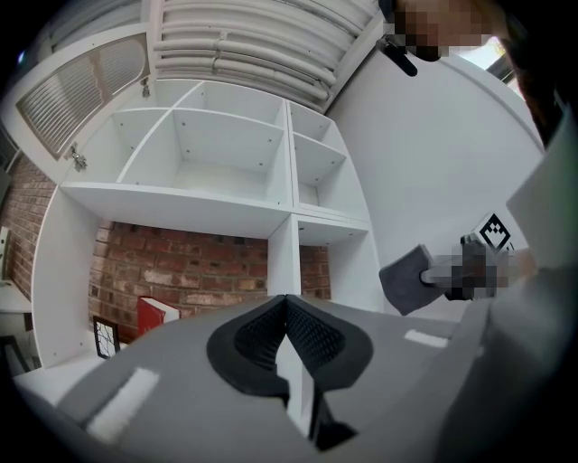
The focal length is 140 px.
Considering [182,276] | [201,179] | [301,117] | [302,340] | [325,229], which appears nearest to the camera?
[302,340]

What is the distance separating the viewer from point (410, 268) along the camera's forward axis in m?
0.222

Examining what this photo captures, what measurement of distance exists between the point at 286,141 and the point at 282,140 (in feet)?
0.115

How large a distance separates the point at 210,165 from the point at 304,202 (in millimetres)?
472

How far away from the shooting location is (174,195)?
0.736ft

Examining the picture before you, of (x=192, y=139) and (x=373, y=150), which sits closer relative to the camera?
(x=192, y=139)

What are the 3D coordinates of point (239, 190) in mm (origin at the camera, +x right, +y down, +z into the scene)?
(-199, -164, 550)

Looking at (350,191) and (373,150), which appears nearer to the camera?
(350,191)

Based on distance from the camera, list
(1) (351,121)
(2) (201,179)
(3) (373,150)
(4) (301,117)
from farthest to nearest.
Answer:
(1) (351,121), (3) (373,150), (4) (301,117), (2) (201,179)

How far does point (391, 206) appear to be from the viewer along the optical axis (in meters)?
0.640

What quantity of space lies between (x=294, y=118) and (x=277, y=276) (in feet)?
2.526

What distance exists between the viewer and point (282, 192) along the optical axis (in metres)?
0.357

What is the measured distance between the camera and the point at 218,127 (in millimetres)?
378

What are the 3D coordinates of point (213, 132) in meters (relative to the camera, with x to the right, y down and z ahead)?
(-0.261, -0.346, 0.394)

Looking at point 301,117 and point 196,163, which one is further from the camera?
point 301,117

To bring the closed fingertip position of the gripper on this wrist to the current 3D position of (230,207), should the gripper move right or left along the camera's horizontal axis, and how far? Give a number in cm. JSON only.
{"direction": "left", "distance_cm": 13.0}

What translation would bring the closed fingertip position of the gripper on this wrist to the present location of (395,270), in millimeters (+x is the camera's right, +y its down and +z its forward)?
(236, 41, 144)

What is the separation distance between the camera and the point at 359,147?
0.853 meters

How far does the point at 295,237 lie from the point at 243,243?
32.2 centimetres

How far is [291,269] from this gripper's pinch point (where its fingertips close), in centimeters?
17.5

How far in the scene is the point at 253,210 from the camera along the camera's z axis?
0.976 feet

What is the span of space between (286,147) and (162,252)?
58.2 centimetres

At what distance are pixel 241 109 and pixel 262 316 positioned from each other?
841 millimetres

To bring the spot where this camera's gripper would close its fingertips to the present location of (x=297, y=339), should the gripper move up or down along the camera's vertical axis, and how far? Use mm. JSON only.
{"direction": "down", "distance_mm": 27}

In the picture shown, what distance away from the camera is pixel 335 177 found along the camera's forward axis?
0.594m

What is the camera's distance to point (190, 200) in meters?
0.244

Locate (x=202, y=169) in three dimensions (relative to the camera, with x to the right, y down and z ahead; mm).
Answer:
(-364, -259, 512)
